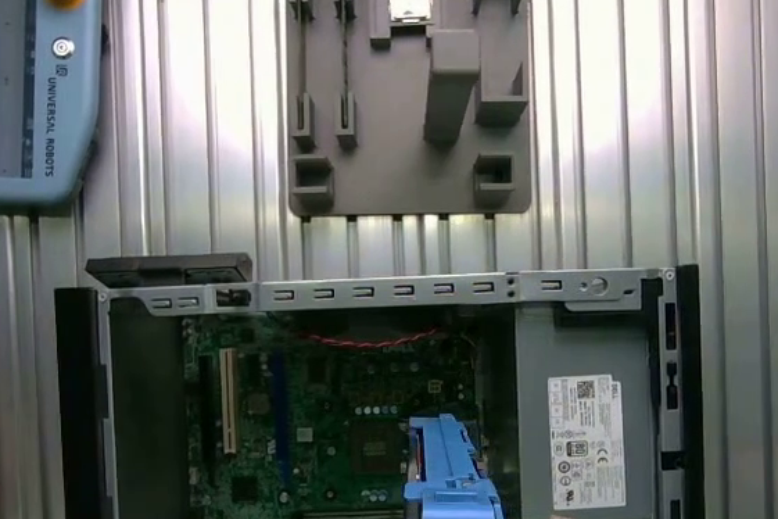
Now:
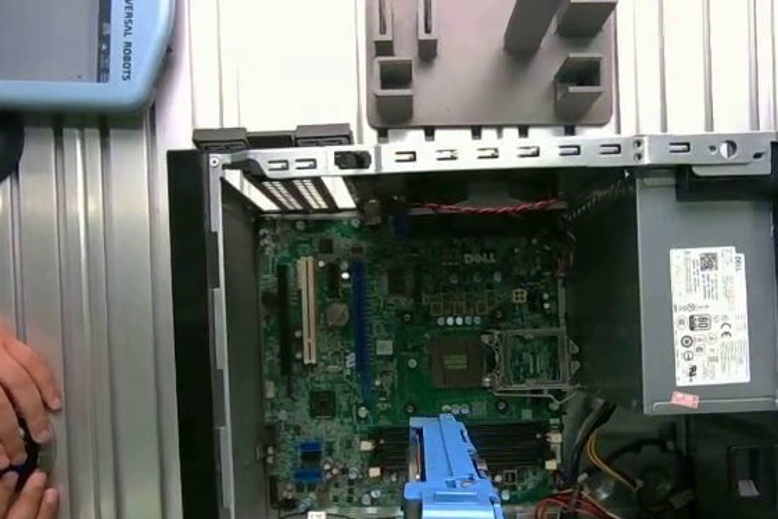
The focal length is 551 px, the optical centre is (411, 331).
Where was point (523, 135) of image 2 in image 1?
[443, 222]
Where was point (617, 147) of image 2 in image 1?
[490, 285]
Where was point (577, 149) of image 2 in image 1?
[451, 287]
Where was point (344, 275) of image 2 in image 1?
[263, 366]
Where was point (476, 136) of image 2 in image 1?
[398, 222]
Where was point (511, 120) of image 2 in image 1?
[431, 208]
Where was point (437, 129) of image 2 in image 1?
[359, 217]
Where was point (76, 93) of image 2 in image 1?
[2, 188]
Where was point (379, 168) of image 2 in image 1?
[258, 306]
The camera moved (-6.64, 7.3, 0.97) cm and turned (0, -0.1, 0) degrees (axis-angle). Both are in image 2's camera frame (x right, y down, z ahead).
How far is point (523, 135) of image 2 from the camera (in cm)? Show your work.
Same point in image 1: (443, 222)
Lens distortion: small
With the camera's turn undone = (443, 222) rotated by (0, 0.1, 0) degrees = (444, 222)
Parallax in y = 222 - 135 = 87 px
Pixels from centre = 222 - 331 = -109 px
Depth = (focal length · move down - pixels from centre · move ahead) / parallax = (551 · 7.3 - (-109) · 0.97) / 87 = (4022.3 - (-105.73)) / 87 = 4128.03 / 87 = 47.4 cm
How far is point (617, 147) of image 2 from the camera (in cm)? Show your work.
Same point in image 1: (490, 285)
Lens distortion: small
With the camera's turn undone = (490, 285) rotated by (0, 0.1, 0) degrees = (491, 285)
Parallax in y = 285 - 147 = 138 px
Pixels from centre = 285 - 331 = -46 px
Depth = (focal length · move down - pixels from centre · move ahead) / parallax = (551 · 7.3 - (-46) · 0.97) / 138 = (4022.3 - (-44.62)) / 138 = 4066.92 / 138 = 29.5 cm
